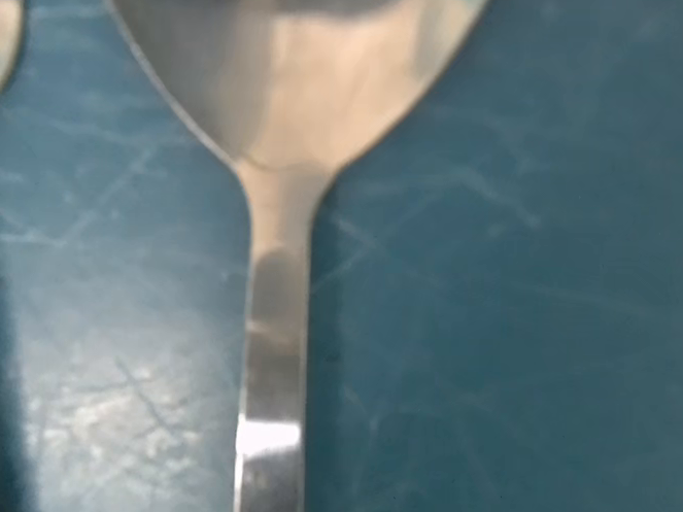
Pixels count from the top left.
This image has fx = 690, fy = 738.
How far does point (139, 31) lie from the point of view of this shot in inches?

approx. 2.5 inches

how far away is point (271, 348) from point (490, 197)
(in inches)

approx. 1.0 inches

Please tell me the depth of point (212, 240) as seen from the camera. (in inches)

approx. 2.8 inches

